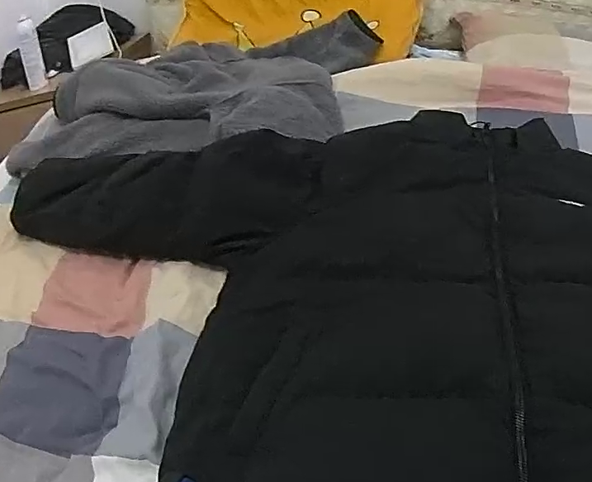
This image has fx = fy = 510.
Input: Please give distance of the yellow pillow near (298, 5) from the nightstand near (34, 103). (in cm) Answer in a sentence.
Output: distance from the yellow pillow near (298, 5) to the nightstand near (34, 103) is roughly 76.0 cm
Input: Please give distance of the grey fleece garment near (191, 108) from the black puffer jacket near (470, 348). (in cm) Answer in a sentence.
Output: distance from the grey fleece garment near (191, 108) to the black puffer jacket near (470, 348) is roughly 63.0 cm
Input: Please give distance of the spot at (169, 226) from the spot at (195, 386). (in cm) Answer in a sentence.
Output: distance from the spot at (169, 226) to the spot at (195, 386) is roughly 25.8 cm
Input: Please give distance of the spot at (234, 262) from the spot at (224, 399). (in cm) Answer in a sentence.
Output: distance from the spot at (234, 262) to the spot at (224, 399) is roughly 21.1 cm
